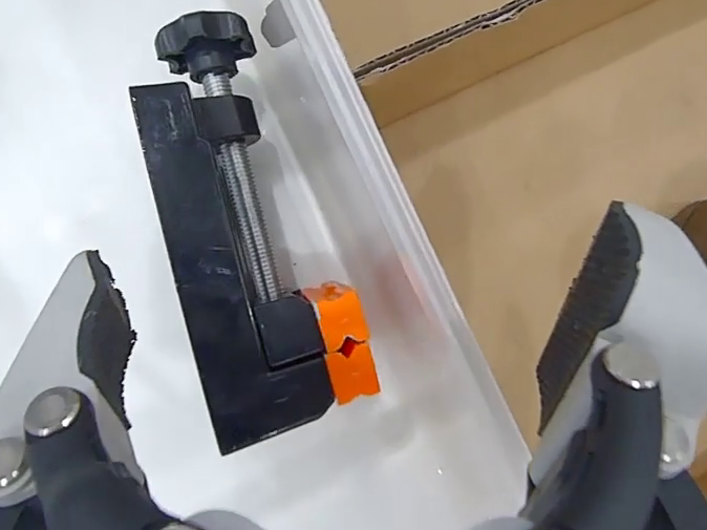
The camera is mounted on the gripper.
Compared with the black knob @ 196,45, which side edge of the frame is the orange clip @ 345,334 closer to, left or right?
right

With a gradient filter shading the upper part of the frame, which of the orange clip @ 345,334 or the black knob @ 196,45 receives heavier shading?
the black knob

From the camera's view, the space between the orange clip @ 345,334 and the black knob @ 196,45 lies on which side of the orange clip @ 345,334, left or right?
left

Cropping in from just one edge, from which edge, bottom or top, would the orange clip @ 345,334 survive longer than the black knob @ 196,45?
top

